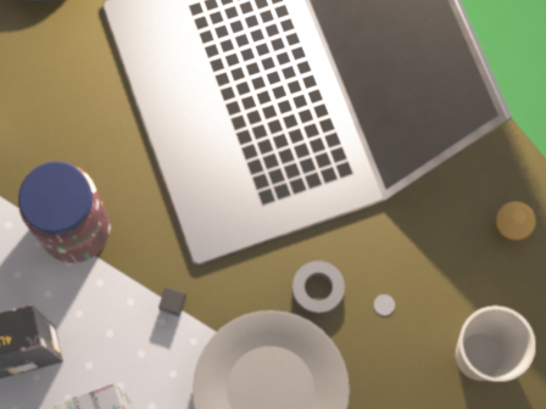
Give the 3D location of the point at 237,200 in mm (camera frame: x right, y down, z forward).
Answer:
(-41, -5, 1403)

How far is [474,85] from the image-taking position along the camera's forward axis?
1.270 metres

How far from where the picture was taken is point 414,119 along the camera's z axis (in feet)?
4.416

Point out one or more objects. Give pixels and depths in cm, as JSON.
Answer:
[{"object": "cube", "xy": [172, 302], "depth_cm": 136.0}]

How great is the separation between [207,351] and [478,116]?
1.273 feet

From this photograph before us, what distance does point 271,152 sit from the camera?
141.7 centimetres

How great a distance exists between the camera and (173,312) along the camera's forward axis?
135.8 cm

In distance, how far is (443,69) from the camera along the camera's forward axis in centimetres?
130.2

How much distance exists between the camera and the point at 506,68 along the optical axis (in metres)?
2.149

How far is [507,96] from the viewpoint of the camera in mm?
2137

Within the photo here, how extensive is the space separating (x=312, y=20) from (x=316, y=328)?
1.213ft

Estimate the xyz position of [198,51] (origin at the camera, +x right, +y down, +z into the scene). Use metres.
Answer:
(-0.089, -0.181, 1.447)

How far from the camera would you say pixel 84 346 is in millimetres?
1371
